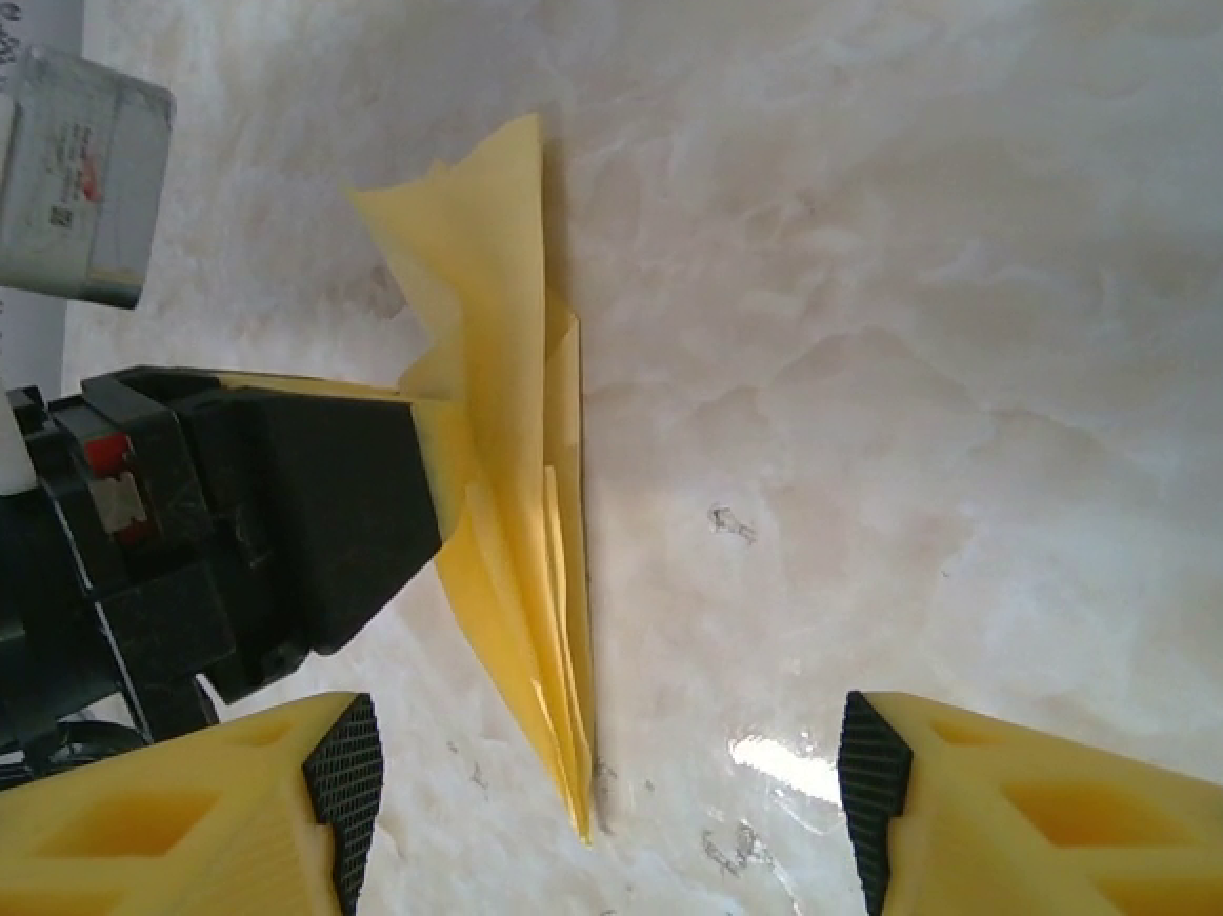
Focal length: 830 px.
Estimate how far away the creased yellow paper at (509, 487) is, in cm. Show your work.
Physical span ≈ 20.0 cm
Edges: (448, 170), (574, 825)
Span in pixels = √((574 − 448)² + (825 − 170)²) = 667 px
Distance = focal length × physical span ÷ span in pixels = 830 × 20.0 ÷ 667 = 24.9 cm
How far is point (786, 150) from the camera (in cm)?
18.3
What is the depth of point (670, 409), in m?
0.204
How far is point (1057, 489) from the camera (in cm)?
14.2
